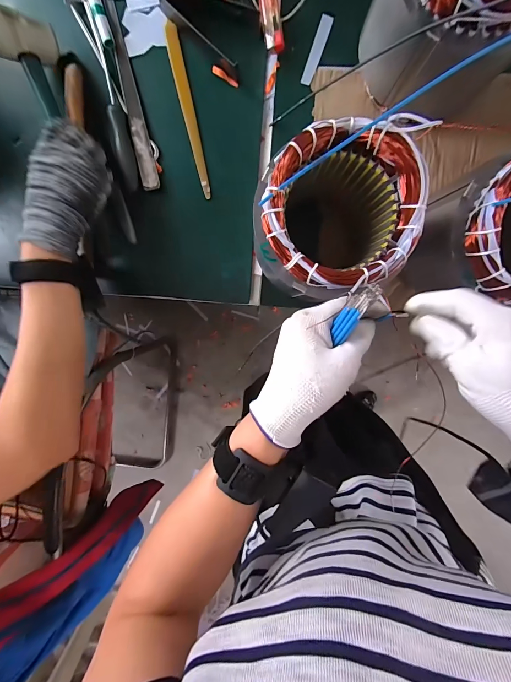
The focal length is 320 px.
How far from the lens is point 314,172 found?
1.258 ft

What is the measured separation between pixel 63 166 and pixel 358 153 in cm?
31.3

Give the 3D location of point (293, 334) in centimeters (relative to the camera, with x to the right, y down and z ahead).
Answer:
(3.0, -0.5, 24.8)

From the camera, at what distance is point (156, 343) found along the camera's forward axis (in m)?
1.234

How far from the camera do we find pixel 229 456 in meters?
0.237

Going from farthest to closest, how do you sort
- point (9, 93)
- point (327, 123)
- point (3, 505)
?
point (3, 505) → point (9, 93) → point (327, 123)

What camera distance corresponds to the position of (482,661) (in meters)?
0.156

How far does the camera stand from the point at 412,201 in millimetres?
264

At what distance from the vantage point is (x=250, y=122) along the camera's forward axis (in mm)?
417

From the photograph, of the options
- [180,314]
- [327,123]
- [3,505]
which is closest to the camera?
[327,123]

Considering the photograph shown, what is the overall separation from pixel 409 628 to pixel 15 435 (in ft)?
1.149

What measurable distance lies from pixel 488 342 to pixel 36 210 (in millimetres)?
447

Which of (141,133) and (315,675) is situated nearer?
(315,675)

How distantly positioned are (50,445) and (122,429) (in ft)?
3.415

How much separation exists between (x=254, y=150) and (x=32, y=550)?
2.835 ft

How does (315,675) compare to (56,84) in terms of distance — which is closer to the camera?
(315,675)

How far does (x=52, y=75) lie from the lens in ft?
1.309

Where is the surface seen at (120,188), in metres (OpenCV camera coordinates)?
(-0.183, -0.207, 0.430)

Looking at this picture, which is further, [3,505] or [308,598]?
[3,505]

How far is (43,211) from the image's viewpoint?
0.348 metres

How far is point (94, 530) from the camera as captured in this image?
2.328 feet

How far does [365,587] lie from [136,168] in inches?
19.45

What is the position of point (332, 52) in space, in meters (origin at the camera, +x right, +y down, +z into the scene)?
(0.096, -0.360, 0.394)
